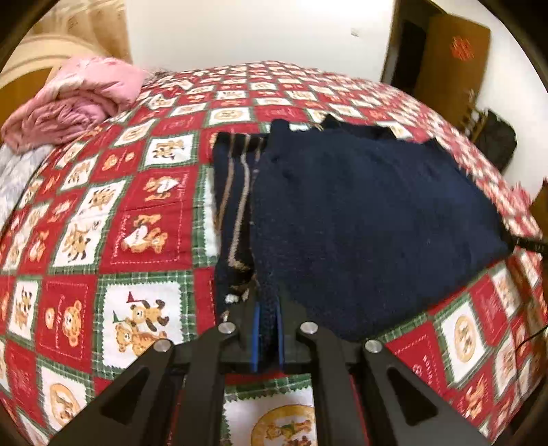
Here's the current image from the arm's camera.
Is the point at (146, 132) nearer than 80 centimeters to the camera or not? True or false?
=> True.
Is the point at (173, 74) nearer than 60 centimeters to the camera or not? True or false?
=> False.
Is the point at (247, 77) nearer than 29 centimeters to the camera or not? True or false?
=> False.
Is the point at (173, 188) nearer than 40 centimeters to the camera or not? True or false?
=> True.
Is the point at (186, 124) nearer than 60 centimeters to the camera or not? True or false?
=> True.
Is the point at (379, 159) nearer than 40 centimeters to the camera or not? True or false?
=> True.
